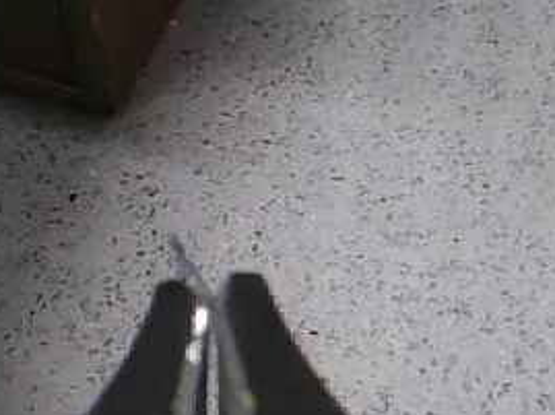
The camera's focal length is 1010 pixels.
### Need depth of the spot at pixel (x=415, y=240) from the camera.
12.7 inches

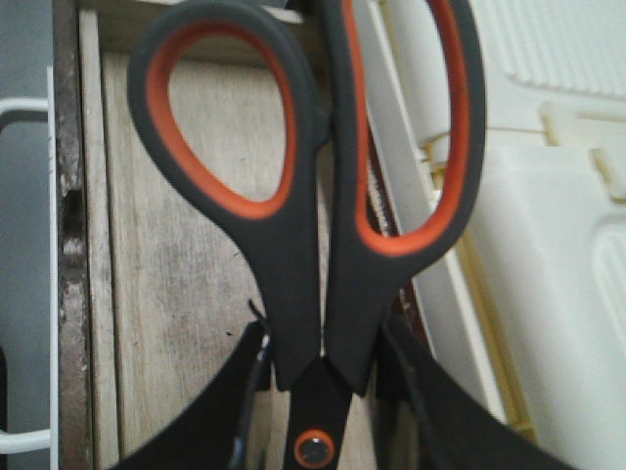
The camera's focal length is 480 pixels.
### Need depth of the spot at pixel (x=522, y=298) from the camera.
7.6 inches

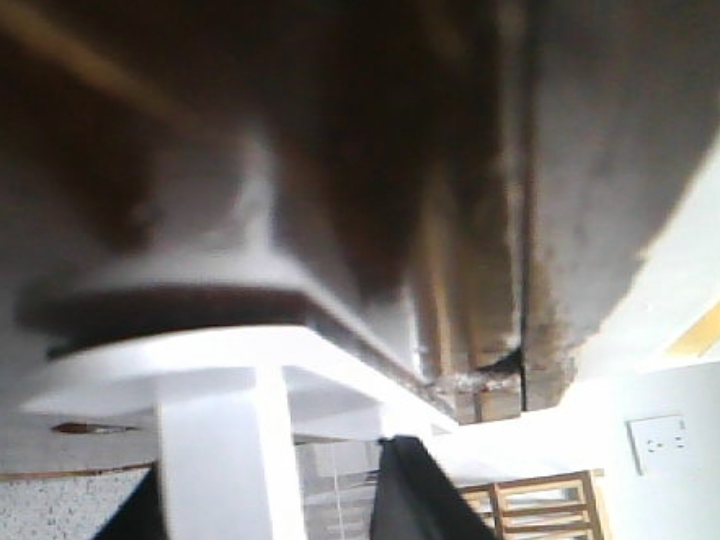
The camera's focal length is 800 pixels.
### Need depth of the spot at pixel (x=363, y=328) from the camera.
4.0 inches

